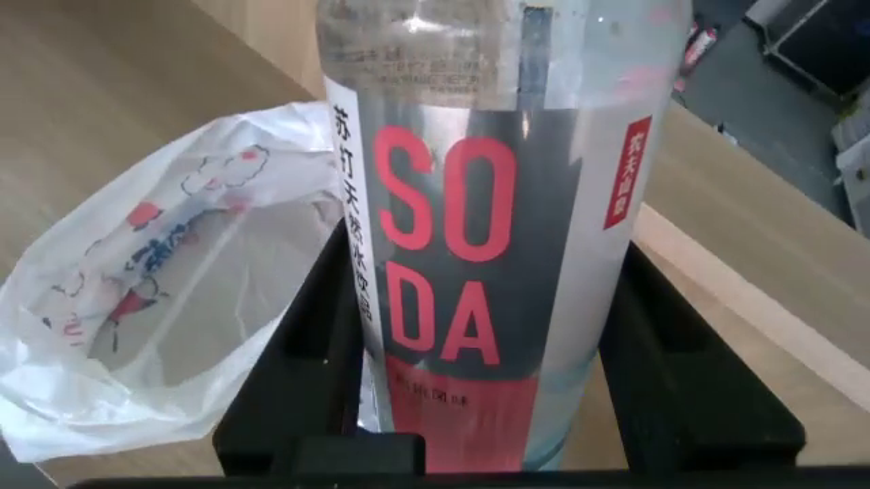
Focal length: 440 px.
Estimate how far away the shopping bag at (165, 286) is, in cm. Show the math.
Physical size: about 24.1 cm
Opposite edges: (145, 159), (190, 439)
Size in pixels = sqrt((190 - 145)^2 + (439 - 159)^2) = 284 px
Distance = focal length * physical size / size in pixels = 440 * 24.1 / 284 = 37.3 cm
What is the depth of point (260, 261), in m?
0.452
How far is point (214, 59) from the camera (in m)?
0.602
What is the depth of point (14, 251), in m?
0.384
